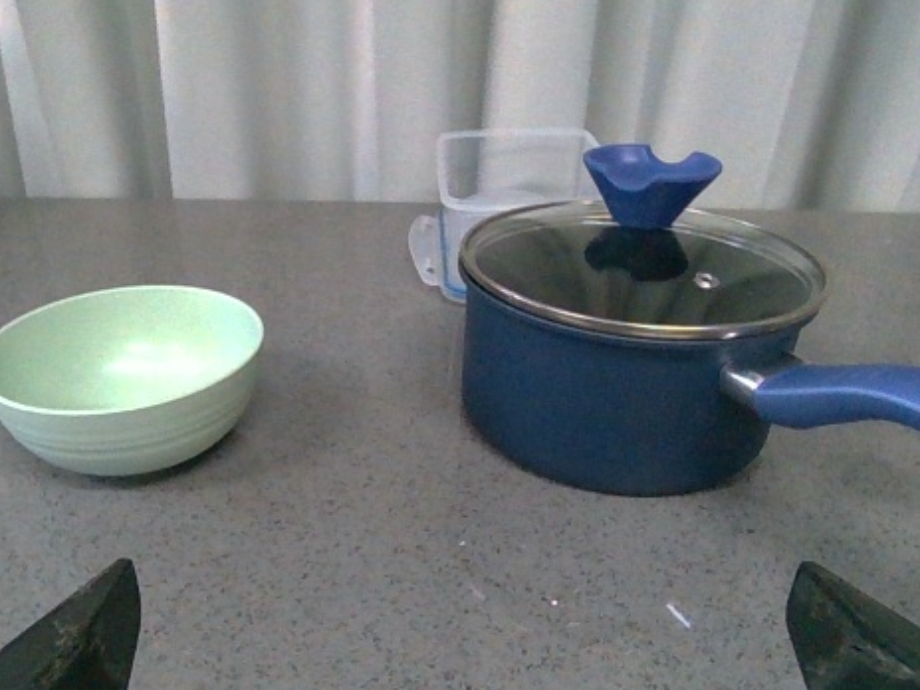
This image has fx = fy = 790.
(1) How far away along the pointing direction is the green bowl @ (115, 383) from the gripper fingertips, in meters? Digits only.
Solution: 0.295
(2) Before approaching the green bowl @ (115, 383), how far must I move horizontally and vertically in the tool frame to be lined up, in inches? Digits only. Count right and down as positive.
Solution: [-6.0, 5.2]
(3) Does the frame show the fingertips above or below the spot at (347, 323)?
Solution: below
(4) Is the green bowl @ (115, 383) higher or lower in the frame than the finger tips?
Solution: higher
